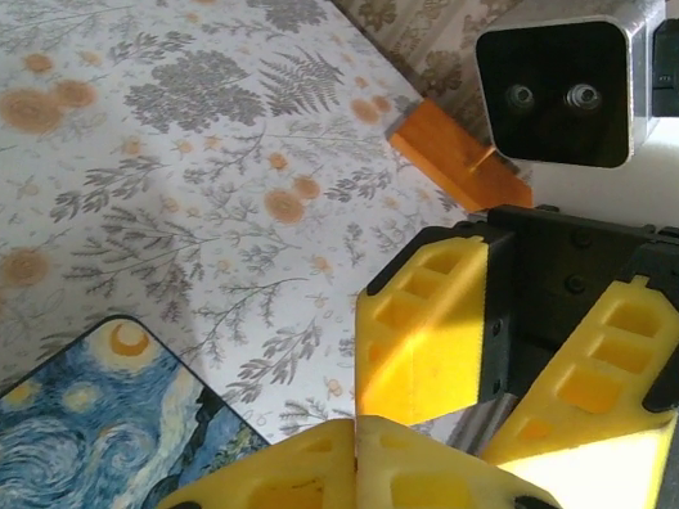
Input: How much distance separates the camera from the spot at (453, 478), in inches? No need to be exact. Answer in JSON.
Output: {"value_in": 3}
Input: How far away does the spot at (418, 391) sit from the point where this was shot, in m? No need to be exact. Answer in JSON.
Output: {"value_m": 0.14}
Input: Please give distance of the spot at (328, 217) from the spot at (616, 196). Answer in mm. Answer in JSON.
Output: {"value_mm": 364}
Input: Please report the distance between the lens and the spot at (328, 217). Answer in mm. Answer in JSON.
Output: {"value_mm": 503}
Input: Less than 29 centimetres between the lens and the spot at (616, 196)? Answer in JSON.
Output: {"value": true}
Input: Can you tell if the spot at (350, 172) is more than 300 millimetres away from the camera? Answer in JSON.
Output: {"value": true}
